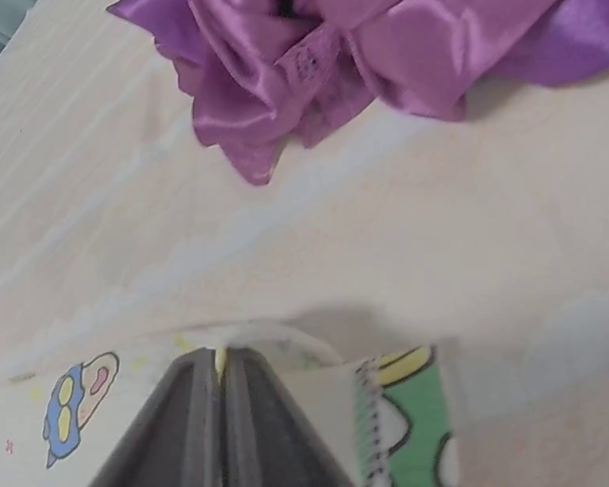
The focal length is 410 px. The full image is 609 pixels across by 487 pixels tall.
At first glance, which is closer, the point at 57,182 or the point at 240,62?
the point at 240,62

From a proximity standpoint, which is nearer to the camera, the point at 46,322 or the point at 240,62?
the point at 240,62

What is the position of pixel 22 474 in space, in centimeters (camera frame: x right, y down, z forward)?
(-11.4, 11.0, 14.8)

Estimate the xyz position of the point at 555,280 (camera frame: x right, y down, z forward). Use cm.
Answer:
(5.9, 1.1, 9.4)

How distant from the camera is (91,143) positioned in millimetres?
263

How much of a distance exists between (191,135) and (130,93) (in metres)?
0.097

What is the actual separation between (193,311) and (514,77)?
0.135 m

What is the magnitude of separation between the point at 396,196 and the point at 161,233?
11.1 cm

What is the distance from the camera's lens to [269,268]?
0.143 metres

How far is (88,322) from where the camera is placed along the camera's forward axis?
0.198 m

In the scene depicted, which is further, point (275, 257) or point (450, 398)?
point (275, 257)

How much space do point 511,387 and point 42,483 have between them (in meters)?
0.166

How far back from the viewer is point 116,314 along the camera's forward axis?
18.5 cm

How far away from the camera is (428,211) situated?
0.381 ft

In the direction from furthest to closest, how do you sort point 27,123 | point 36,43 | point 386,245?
1. point 36,43
2. point 27,123
3. point 386,245

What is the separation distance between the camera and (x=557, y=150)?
3.89 inches

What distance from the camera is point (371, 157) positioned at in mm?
131

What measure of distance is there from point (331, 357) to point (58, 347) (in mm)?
172

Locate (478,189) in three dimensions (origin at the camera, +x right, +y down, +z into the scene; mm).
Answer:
(47, -13, 109)

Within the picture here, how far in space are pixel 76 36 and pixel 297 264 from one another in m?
0.460

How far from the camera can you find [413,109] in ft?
0.403

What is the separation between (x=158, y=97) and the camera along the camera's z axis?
0.225 meters

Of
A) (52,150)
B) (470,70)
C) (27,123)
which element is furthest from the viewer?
(27,123)
